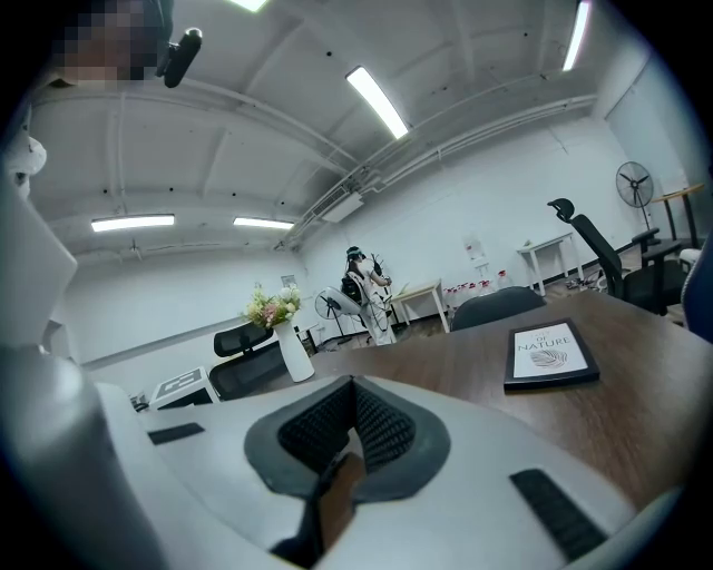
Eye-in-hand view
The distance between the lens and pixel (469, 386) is 0.25m.
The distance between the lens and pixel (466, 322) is 0.64m.
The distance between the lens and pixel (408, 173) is 2.46m.
